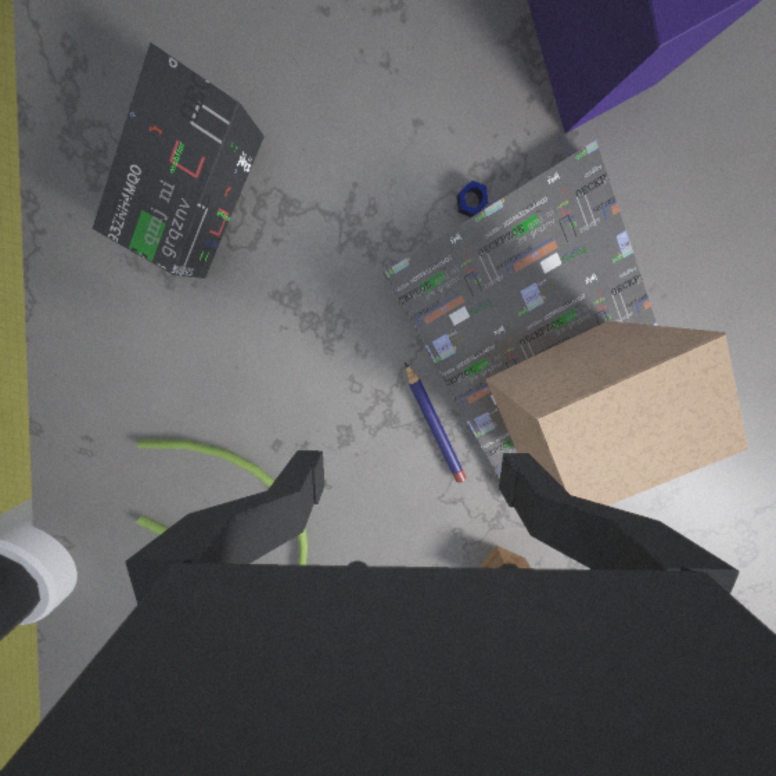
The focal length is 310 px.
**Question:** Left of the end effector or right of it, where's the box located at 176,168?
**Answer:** Left

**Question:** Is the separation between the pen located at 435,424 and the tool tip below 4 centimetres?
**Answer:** No

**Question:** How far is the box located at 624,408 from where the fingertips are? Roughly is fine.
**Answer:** 10 centimetres

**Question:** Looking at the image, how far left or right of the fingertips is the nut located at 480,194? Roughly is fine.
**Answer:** 4 centimetres to the right

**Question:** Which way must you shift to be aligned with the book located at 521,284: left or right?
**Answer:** Right

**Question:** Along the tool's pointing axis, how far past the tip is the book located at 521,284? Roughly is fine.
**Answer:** 8 centimetres

